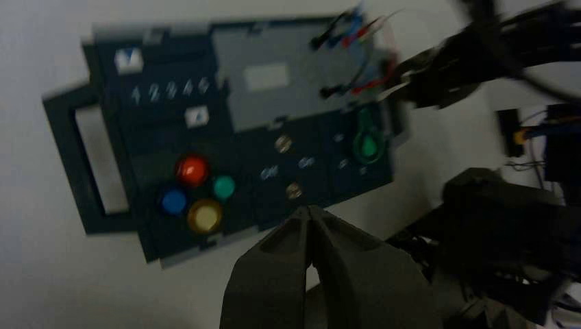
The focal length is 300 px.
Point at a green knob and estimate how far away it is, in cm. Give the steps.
Pixel: (225, 185)
Edges: (224, 175), (224, 199)
Apparent span = 199 - 175 = 24 px
Real span: about 2.3 cm
Distance from the camera = focal length * real span / apparent span = 300 * 2.3 / 24 = 28.8 cm
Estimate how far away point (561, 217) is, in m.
0.361
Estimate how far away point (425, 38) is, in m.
0.508
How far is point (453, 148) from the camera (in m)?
0.566
